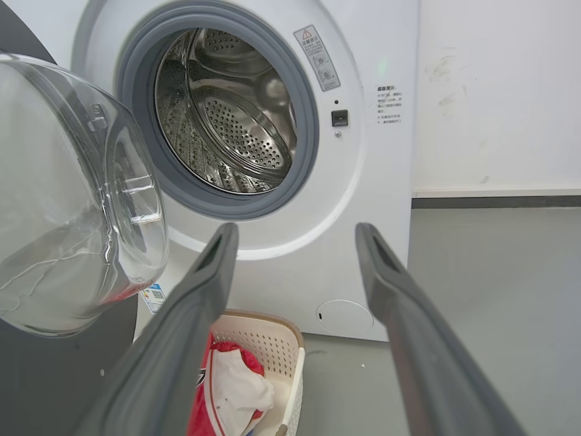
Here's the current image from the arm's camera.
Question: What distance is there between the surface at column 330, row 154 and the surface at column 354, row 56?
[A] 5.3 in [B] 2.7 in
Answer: A

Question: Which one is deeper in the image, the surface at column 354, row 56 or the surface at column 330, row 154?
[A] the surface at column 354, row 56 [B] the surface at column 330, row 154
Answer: B

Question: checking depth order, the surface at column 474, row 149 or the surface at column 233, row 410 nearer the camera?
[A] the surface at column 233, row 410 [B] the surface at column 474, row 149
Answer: A

